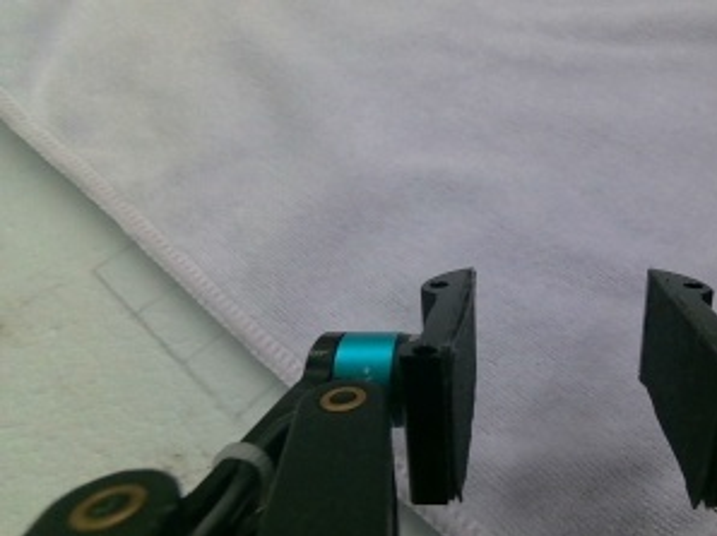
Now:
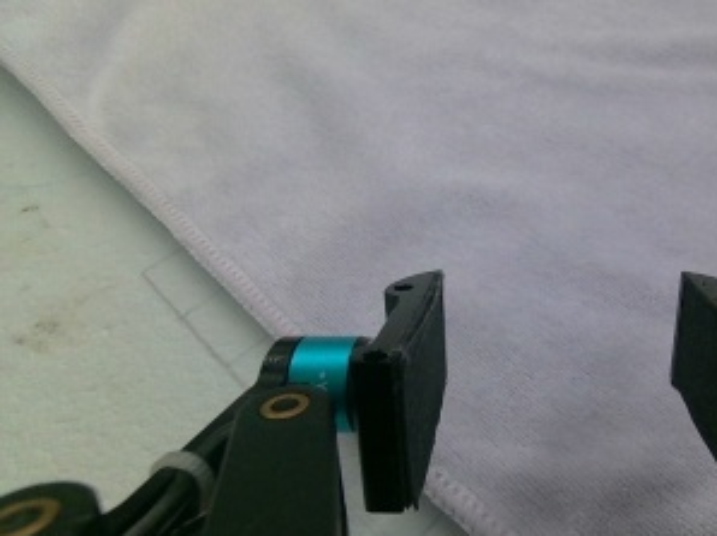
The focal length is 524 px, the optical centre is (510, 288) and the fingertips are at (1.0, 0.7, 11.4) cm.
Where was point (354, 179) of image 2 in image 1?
[313, 166]
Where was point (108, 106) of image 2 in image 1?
[52, 97]
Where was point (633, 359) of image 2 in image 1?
[599, 342]
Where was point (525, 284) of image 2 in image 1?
[489, 269]
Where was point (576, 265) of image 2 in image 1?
[541, 248]
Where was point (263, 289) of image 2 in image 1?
[218, 283]
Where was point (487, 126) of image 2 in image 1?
[450, 109]
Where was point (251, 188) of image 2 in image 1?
[205, 179]
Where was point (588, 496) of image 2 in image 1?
[553, 482]
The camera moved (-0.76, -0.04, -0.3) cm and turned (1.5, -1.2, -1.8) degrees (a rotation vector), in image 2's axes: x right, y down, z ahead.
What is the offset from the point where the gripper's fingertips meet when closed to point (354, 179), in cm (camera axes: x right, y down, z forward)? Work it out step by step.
Match in image 1: (313, 166)
Lens distortion: small
Corrected for the turn = (313, 166) rotated by (-1.5, 1.2, 1.8) degrees = (330, 175)
Parallax in x = 330 - 354 = -24 px
Pixels from centre = 330 - 510 = -180 px
Depth = (focal length * move right - pixels from centre * move ahead) / parallax = (524 * (-0.76) - (-180) * (-0.3)) / (-24) = (-398.24 - 54) / (-24) = -452.24 / (-24) = 18.8 cm
Right of the camera = (x - centre x) * depth / focal length = (354 - 510) * 18.8 / 524 = -5.6 cm
Down from the camera = (y - centre y) * depth / focal length = (179 - 288) * 18.8 / 524 = -3.9 cm
From the fingertips = (right, down, depth) - fingertips = (-5.6, -3.9, 18.8) - (1.0, 0.7, 11.4) = (-6.6, -4.6, 7.4) cm
If I closed now, would that point be between the fingertips? no
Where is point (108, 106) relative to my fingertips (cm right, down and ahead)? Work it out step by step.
Match in image 1: (52, 97)
Lens distortion: small
Corrected for the turn = (52, 97) rotated by (-1.5, 1.2, 1.8) degrees = (81, 102)
Parallax in x = 81 - 108 = -27 px
Pixels from centre = 81 - 510 = -429 px
Depth = (focal length * move right - pixels from centre * move ahead) / parallax = (524 * (-0.76) - (-429) * (-0.3)) / (-27) = (-398.24 - 128.7) / (-27) = -526.94 / (-27) = 19.5 cm
Right of the camera ~ -15.1 cm
Down from the camera ~ -6.9 cm
From the fingertips = (right, down, depth) - fingertips = (-15.1, -6.9, 19.5) - (1.0, 0.7, 11.4) = (-16.1, -7.6, 8.1) cm
If I closed now, would that point be between the fingertips? no
